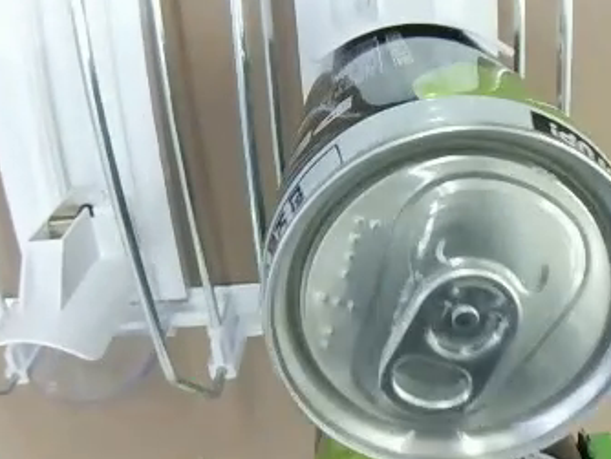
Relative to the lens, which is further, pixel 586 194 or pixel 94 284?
pixel 94 284

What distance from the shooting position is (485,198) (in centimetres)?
8.1

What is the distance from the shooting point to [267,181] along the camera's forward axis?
238 millimetres

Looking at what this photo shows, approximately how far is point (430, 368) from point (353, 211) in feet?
0.086

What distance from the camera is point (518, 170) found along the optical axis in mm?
80

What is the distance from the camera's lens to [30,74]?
22.3 centimetres

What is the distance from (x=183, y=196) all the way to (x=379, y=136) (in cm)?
16.9

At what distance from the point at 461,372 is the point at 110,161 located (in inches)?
6.93

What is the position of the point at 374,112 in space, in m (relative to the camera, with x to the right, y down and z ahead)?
(0.009, -0.015, 0.086)

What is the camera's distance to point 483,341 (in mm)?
88

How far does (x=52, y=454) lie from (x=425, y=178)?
289mm

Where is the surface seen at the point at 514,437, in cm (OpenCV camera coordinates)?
(3.2, 3.2, 9.4)

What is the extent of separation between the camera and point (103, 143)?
0.231 m

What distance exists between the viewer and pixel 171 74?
22.5 centimetres

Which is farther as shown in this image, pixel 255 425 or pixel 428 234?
pixel 255 425

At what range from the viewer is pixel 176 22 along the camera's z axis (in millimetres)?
218

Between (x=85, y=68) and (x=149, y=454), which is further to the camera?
(x=149, y=454)

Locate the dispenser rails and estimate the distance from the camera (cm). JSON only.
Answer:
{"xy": [88, 86], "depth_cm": 22.4}
